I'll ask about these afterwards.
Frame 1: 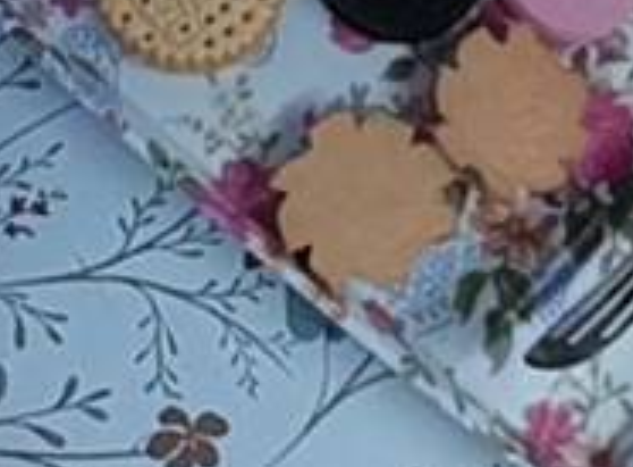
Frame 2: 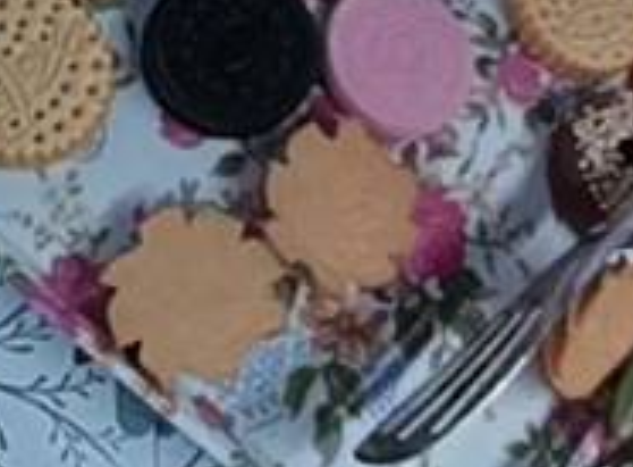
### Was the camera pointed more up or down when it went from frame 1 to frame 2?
Up.

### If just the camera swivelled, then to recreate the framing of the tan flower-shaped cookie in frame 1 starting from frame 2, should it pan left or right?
Left.

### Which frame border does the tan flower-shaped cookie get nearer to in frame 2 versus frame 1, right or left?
Left.

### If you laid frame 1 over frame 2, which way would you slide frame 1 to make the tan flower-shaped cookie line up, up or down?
Down.

